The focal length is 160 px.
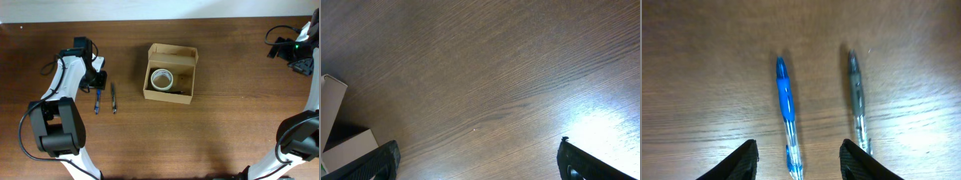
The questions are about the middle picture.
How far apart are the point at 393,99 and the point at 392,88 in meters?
0.023

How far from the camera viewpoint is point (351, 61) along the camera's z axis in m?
0.325

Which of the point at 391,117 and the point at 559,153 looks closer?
the point at 559,153

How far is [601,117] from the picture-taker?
277mm

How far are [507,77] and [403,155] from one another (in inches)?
10.91

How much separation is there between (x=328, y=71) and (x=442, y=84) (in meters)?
0.250

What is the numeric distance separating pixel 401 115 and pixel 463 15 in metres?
0.230

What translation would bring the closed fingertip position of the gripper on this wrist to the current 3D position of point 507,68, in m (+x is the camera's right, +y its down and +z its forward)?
(0.050, -0.071, 0.190)

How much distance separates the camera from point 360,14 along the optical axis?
0.304 meters

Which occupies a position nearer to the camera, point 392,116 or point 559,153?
point 559,153

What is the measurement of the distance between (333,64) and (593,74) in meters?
0.498

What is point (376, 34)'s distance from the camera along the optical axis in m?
0.307

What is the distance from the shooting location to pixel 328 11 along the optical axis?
312 millimetres

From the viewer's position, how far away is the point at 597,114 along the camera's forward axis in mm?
278

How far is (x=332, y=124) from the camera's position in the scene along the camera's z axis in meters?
0.285

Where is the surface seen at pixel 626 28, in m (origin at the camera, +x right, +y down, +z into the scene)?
(0.228, -0.094, 0.248)

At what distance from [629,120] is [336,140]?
588 mm

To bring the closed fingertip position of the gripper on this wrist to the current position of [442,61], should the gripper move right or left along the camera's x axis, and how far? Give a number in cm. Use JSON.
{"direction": "left", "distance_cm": 6.7}

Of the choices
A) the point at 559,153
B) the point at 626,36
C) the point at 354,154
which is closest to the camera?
the point at 559,153

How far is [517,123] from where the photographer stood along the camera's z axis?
30.0 centimetres

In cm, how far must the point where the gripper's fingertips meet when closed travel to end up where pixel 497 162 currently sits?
25.3

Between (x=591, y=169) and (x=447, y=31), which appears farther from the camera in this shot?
(x=447, y=31)

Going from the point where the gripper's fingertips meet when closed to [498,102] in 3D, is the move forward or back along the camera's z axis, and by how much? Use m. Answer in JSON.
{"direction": "forward", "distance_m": 0.203}

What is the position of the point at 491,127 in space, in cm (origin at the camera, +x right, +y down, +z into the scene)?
(2.3, 7.3, 30.9)

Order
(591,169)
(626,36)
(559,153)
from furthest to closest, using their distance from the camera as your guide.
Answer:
(626,36) → (559,153) → (591,169)

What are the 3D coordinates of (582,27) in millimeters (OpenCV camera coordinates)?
(165, -98, 256)

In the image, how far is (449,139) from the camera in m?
0.326
